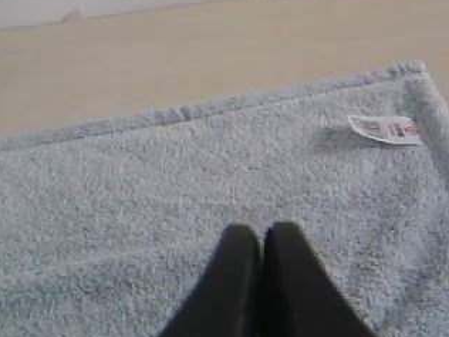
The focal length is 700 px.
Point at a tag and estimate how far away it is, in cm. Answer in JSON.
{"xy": [385, 130], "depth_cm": 46.5}
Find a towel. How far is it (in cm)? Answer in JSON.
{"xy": [71, 231], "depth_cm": 41.9}
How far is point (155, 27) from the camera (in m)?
0.662
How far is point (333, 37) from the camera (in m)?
0.591
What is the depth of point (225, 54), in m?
0.591
